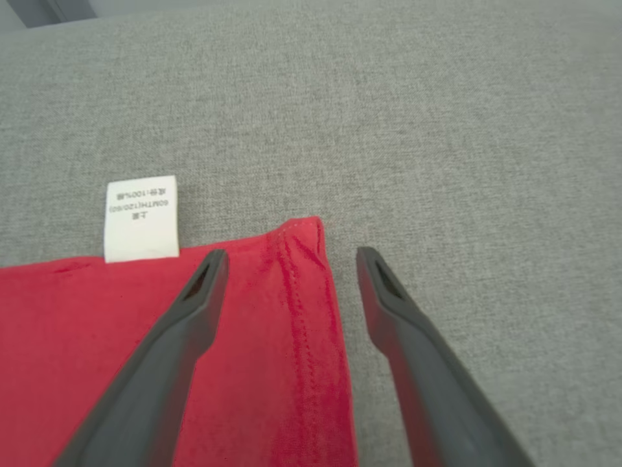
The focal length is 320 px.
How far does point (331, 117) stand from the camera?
0.508 feet

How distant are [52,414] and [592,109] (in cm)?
27.8

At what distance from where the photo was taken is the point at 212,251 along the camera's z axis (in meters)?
0.102

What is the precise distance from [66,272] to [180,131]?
0.253 feet

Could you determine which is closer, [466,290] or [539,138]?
[466,290]

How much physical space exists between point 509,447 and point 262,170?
120 mm

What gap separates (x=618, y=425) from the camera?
120 millimetres

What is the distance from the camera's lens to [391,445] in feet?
0.359

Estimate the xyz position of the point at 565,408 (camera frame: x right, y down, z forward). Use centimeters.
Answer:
(9.2, 6.3, 12.0)

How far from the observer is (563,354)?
0.127 metres

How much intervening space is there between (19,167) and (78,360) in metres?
0.094

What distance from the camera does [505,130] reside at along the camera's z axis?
0.162 m

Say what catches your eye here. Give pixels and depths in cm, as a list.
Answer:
- tag (140, 216): 11.4 cm

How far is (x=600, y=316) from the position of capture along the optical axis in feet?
0.440

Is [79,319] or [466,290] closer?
[79,319]

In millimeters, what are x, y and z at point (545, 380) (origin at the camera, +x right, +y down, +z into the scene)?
(86, 54, 123)

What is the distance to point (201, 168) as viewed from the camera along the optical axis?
0.138 m

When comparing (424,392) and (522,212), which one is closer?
(424,392)
